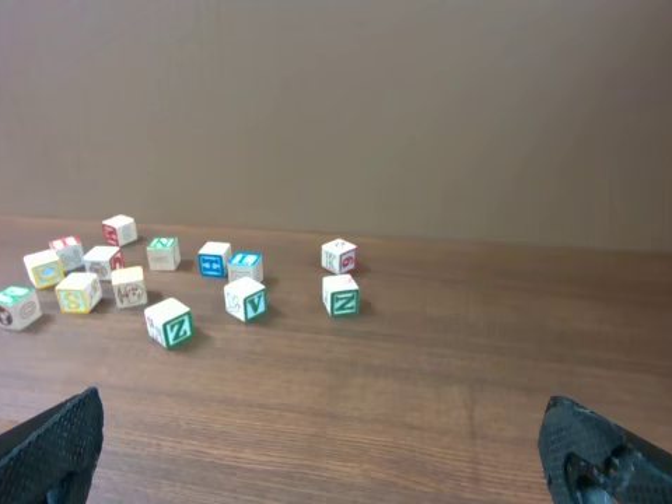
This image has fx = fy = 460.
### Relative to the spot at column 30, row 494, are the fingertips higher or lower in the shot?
higher

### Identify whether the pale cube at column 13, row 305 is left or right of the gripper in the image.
left

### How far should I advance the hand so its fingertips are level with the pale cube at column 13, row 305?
292 mm

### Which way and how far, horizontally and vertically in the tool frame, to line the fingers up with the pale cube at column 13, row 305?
left by 293 mm; down by 152 mm

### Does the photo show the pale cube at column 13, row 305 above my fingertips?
yes

